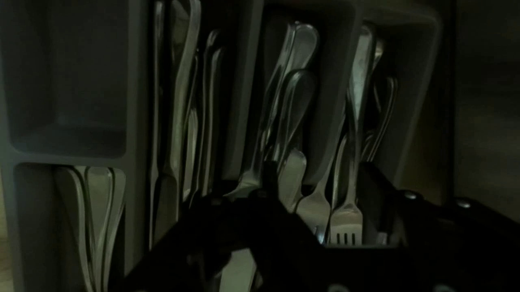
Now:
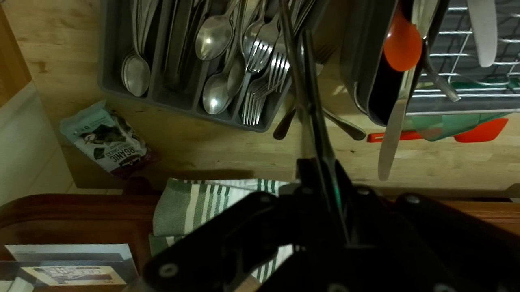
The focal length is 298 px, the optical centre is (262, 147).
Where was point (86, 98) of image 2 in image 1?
out of view
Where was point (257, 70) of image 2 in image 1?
hidden
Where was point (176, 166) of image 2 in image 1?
out of view
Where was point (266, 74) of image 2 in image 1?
hidden
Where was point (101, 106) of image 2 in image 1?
out of view
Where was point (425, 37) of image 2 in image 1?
out of view
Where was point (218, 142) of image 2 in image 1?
out of view
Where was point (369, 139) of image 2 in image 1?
out of view
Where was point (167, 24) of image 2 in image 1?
[142, 243]
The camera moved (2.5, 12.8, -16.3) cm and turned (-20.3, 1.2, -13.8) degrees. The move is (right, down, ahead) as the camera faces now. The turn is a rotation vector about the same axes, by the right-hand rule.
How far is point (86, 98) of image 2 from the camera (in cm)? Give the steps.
In image 1: out of view, so can't triangulate
Depth ≈ 47.4 cm
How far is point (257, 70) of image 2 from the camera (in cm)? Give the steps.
In image 1: hidden, so can't triangulate
Depth ≈ 42.4 cm
